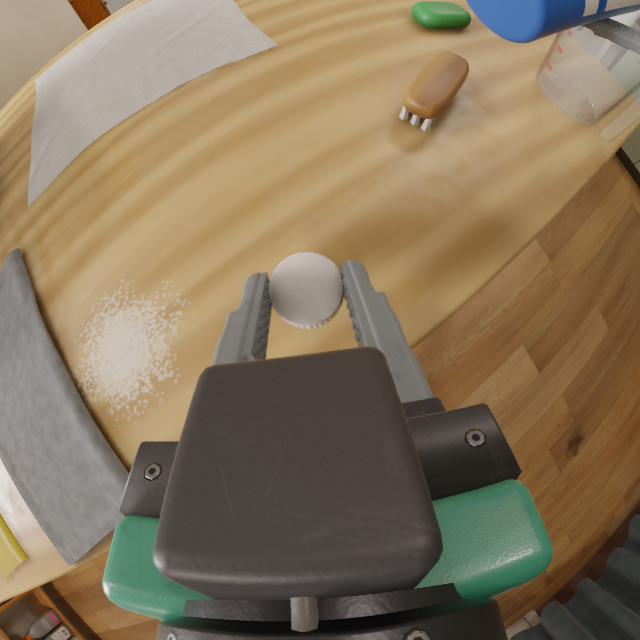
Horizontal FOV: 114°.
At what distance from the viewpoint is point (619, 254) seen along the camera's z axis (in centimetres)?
103.1

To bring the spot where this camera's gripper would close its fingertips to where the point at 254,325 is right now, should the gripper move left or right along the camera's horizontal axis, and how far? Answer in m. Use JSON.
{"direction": "left", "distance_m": 0.018}

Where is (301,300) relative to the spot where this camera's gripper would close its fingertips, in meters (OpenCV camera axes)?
(-0.002, 0.011, -0.011)

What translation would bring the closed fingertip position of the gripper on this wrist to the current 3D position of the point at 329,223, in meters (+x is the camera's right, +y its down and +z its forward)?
(0.014, -0.052, 0.067)

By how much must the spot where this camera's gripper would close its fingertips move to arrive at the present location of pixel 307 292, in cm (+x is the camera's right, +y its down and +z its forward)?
(0.1, 0.7, -1.0)

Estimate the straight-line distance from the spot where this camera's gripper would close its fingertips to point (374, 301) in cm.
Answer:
5.4

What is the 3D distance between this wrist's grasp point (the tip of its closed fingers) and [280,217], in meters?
0.093

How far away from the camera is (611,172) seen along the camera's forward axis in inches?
42.78

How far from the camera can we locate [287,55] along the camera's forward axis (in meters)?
0.262

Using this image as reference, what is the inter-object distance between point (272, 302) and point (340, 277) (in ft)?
0.117

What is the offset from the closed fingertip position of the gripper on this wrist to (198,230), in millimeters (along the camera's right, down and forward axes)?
(-90, -51, 70)

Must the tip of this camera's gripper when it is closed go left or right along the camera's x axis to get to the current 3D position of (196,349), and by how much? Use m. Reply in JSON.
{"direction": "left", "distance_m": 0.084}

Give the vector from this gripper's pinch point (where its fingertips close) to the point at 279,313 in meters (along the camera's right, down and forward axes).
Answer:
(-0.012, 0.017, -0.011)

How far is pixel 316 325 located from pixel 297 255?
37mm

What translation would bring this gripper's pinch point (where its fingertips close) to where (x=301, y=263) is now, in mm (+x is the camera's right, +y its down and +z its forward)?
(-2, -8, -8)

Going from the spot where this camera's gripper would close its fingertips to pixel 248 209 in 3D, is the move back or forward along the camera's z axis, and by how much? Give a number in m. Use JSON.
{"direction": "forward", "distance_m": 0.071}

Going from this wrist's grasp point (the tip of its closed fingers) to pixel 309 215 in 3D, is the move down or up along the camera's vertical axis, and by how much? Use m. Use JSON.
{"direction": "up", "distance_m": 0.059}

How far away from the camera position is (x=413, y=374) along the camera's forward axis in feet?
0.288

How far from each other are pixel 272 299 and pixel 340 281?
0.035 m

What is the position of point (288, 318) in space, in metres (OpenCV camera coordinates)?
(-0.015, -0.001, 0.156)
